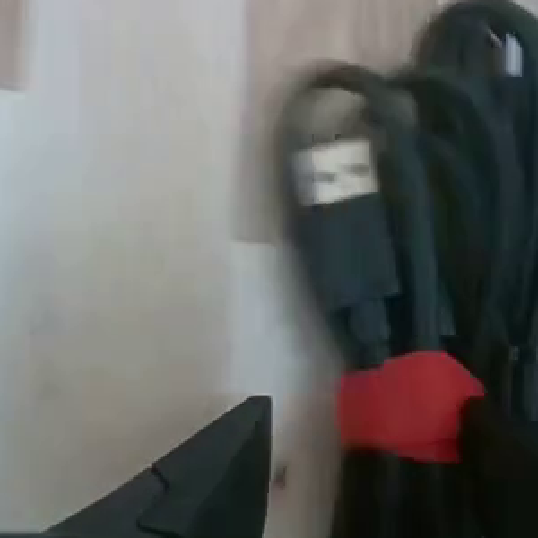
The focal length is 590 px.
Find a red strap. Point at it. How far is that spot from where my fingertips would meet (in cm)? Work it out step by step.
Where the fingertips would meet: pixel (369, 416), depth ≈ 10.9 cm
Red strap: pixel (402, 400), depth ≈ 10.0 cm
Ahead = object depth − fingertip depth = 10.0 − 10.9 = -0.9 cm
Right of the fingertips ≈ 0.5 cm
Down from the fingertips ≈ -0.4 cm
Straight-line distance = √(ahead² + right² + down²) = √((-0.9)² + 0.5² + (-0.4)²) = 1.1 cm
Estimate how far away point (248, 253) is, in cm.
12.4
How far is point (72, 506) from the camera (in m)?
0.111
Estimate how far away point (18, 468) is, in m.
0.109
